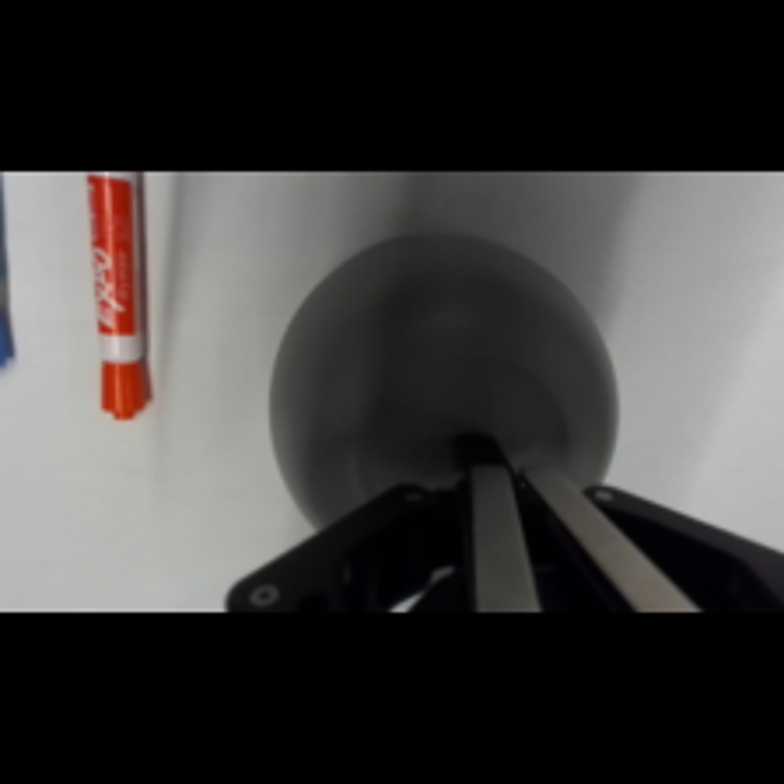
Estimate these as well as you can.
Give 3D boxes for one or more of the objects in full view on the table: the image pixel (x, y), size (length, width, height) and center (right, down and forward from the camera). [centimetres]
red marker: [117, 239]; [10.7, 1.8, 1.5]; [-12.1, -4.1, 19.3] cm

